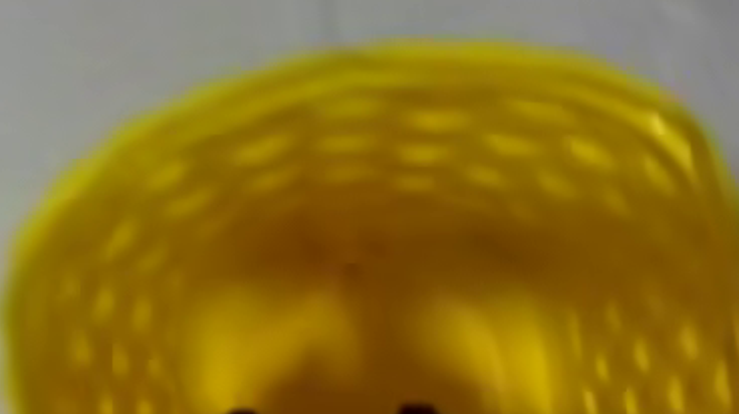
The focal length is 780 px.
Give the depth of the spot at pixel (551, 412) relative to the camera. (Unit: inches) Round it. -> 10 in
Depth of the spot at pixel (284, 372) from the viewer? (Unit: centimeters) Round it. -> 25 cm
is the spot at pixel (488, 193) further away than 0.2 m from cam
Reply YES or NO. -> YES
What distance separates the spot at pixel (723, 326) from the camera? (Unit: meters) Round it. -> 0.19 m
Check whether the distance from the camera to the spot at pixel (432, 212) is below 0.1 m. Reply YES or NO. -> NO
